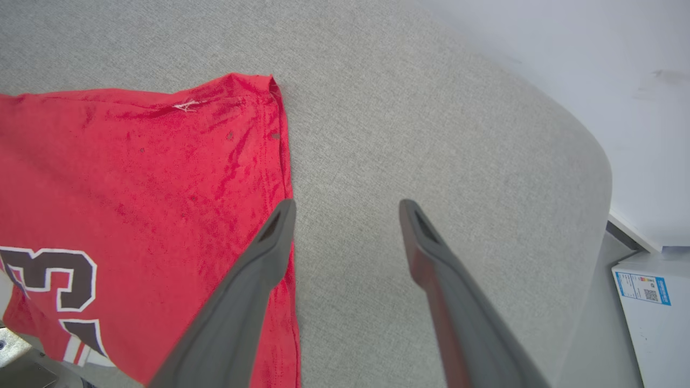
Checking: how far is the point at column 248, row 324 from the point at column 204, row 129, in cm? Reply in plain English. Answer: Close to 20.6 centimeters.
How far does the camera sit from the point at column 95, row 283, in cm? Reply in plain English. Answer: Estimated at 19.2 centimeters.
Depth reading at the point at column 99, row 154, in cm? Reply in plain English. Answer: Approximately 21.3 centimeters.
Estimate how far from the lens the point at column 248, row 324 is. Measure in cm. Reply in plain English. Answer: That's 6.7 centimeters.
